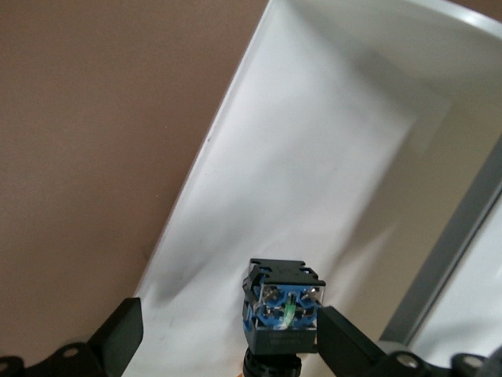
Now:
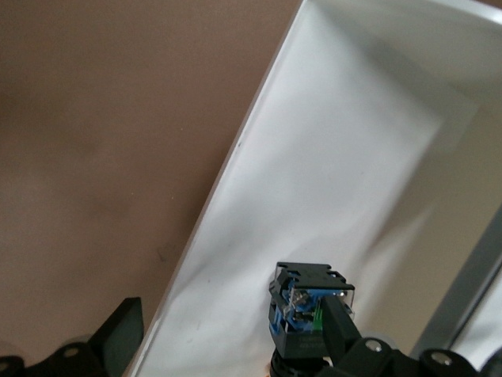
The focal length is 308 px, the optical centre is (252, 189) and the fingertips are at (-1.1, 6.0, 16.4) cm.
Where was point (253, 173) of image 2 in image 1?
[225, 168]
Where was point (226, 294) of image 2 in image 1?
[199, 291]
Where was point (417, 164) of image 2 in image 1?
[391, 161]
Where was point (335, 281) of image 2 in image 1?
[307, 277]
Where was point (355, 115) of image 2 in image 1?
[327, 111]
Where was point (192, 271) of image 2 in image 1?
[164, 268]
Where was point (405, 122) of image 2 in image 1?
[378, 119]
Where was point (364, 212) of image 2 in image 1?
[337, 210]
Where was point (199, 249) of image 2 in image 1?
[170, 245]
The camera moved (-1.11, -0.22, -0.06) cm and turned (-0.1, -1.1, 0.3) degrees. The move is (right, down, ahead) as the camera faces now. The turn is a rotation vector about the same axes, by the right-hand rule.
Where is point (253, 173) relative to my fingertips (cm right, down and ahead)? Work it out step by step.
Same point in image 1: (225, 168)
Lens distortion: small
Corrected for the turn = (225, 168) rotated by (0.1, 1.1, -0.3) degrees = (231, 168)
Disparity in x = 231 - 253 = -22 px
Pixels from centre = 231 - 252 = -21 px
Depth = (focal length * move right - pixels from centre * move ahead) / disparity = (308 * (-1.11) - (-21) * (-0.06)) / (-22) = (-341.88 - 1.26) / (-22) = -343.14 / (-22) = 15.6 cm
Right of the camera = (x - centre x) * depth / focal length = (253 - 252) * 15.6 / 308 = 0.1 cm
Down from the camera = (y - centre y) * depth / focal length = (173 - 189) * 15.6 / 308 = -0.8 cm
Offset = (right, down, depth) - fingertips = (0.1, -0.8, 15.6) - (-1.1, 6.0, 16.4) = (1.2, -6.8, -0.8) cm
Would the fingertips close on that exact spot? no
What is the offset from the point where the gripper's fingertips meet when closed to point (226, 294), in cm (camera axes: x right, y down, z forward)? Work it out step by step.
Same point in image 1: (199, 291)
Lens distortion: small
Corrected for the turn = (199, 291) rotated by (0.1, 1.1, -0.3) degrees = (206, 290)
Disparity in x = 206 - 226 = -20 px
Pixels from centre = 206 - 252 = -46 px
Depth = (focal length * move right - pixels from centre * move ahead) / disparity = (308 * (-1.11) - (-46) * (-0.06)) / (-20) = (-341.88 - 2.76) / (-20) = -344.64 / (-20) = 17.2 cm
Right of the camera = (x - centre x) * depth / focal length = (226 - 252) * 17.2 / 308 = -1.5 cm
Down from the camera = (y - centre y) * depth / focal length = (294 - 189) * 17.2 / 308 = 5.9 cm
Offset = (right, down, depth) - fingertips = (-1.5, 5.9, 17.2) - (-1.1, 6.0, 16.4) = (-0.4, -0.1, 0.8) cm
Would the fingertips close on that exact spot? maybe
